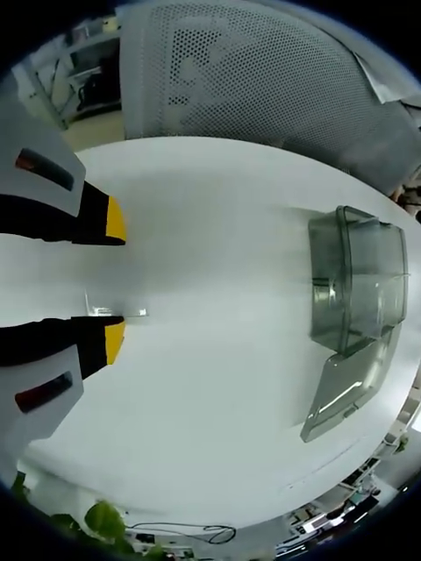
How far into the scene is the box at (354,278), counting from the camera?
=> 15.9 cm
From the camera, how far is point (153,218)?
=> 12.3 cm
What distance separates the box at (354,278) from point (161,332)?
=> 20.4 cm
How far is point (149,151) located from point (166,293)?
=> 11.7 cm
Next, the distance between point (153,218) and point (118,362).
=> 11.0 cm
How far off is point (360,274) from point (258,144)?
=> 18.1 cm
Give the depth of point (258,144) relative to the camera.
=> 13.7 cm
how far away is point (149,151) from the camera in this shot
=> 12.0 cm
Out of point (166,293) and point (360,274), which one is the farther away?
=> point (360,274)
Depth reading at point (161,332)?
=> 12.6 cm
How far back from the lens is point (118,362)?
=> 12.0 cm
